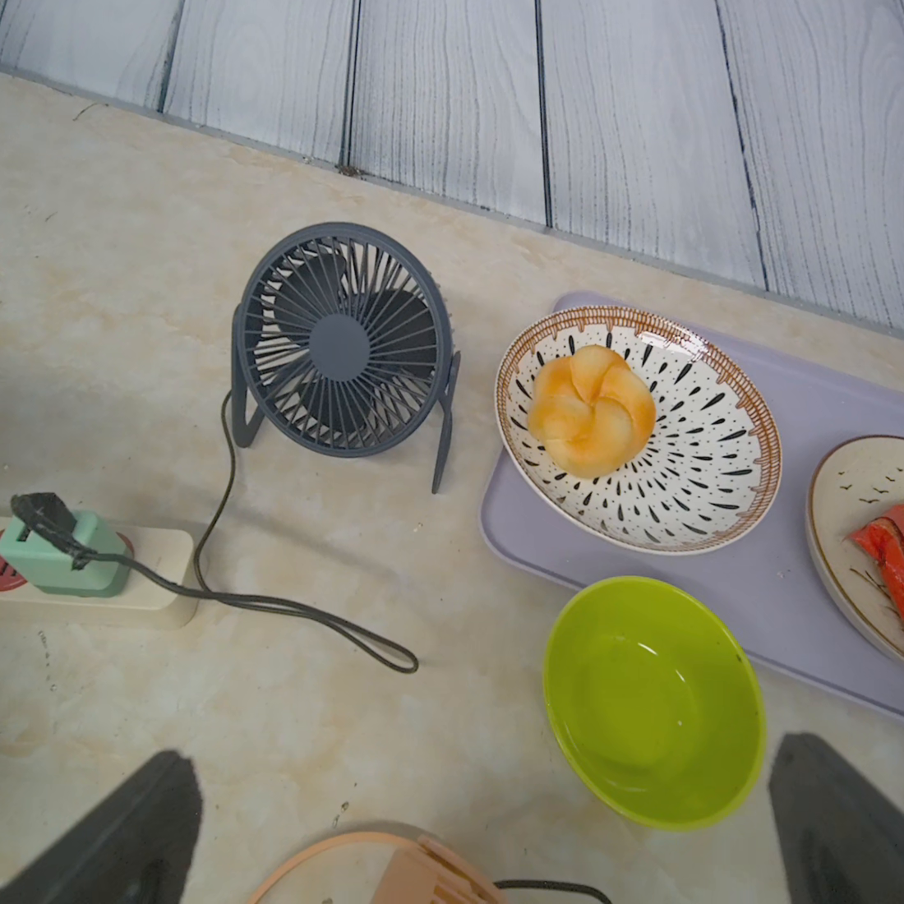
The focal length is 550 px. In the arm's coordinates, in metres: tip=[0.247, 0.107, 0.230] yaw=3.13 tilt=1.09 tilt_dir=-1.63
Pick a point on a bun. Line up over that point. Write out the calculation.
Bun: at (591, 409)
Where the gripper would land: (424, 833)
Error right in the image: about 0.100 m
Error up in the image: about 0.219 m
Image right, in the arm's axes = (cos(yaw), sin(yaw)) = (cos(3.13), sin(3.13)) = (-1.000, 0.012)
Image up, in the arm's axes = (-sin(yaw), cos(yaw)) = (-0.012, -1.000)
Move = error right * image right + error up * image up = 0.100 * (-1.000, 0.012) + 0.219 * (-0.012, -1.000) = (-0.103, -0.218) m
New position = tip + move = (0.247, 0.107) + (-0.103, -0.218) = (0.144, -0.111) m
Length of the move = sqrt((-0.103)^2 + (-0.218)^2) = 0.241 m
Lined up to begin with (within 0.02 m)? 0.241 >= 0.02, so no
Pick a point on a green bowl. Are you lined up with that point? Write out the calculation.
Green bowl: at (651, 694)
Where the gripper would land: (424, 833)
Error right in the image: about 0.122 m
Error up in the image: about 0.060 m
Image right, in the arm's axes = (cos(yaw), sin(yaw)) = (cos(3.13), sin(3.13)) = (-1.000, 0.012)
Image up, in the arm's axes = (-sin(yaw), cos(yaw)) = (-0.012, -1.000)
Move = error right * image right + error up * image up = 0.122 * (-1.000, 0.012) + 0.060 * (-0.012, -1.000) = (-0.123, -0.059) m
New position = tip + move = (0.247, 0.107) + (-0.123, -0.059) = (0.124, 0.048) m
Length of the move = sqrt((-0.123)^2 + (-0.059)^2) = 0.136 m
Lined up (within 0.02 m)? 0.136 >= 0.02, so no
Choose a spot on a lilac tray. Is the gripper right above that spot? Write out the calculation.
Lilac tray: at (787, 601)
Where the gripper would land: (424, 833)
Error right in the image: about 0.228 m
Error up in the image: about 0.119 m
Image right, in the arm's axes = (cos(yaw), sin(yaw)) = (cos(3.13), sin(3.13)) = (-1.000, 0.012)
Image up, in the arm's axes = (-sin(yaw), cos(yaw)) = (-0.012, -1.000)
Move = error right * image right + error up * image up = 0.228 * (-1.000, 0.012) + 0.119 * (-0.012, -1.000) = (-0.229, -0.116) m
New position = tip + move = (0.247, 0.107) + (-0.229, -0.116) = (0.018, -0.009) m
Length of the move = sqrt((-0.229)^2 + (-0.116)^2) = 0.257 m
Lined up (within 0.02 m)? 0.257 >= 0.02, so no
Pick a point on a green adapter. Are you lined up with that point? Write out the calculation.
Green adapter: at (99, 578)
Where the gripper would land: (424, 833)
Error right in the image: about -0.169 m
Error up in the image: about 0.096 m
Image right, in the arm's axes = (cos(yaw), sin(yaw)) = (cos(3.13), sin(3.13)) = (-1.000, 0.012)
Image up, in the arm's axes = (-sin(yaw), cos(yaw)) = (-0.012, -1.000)
Move = error right * image right + error up * image up = -0.169 * (-1.000, 0.012) + 0.096 * (-0.012, -1.000) = (0.168, -0.098) m
New position = tip + move = (0.247, 0.107) + (0.168, -0.098) = (0.415, 0.009) m
Length of the move = sqrt(0.168^2 + (-0.098)^2) = 0.194 m
Lined up (within 0.02 m)? 0.194 >= 0.02, so no
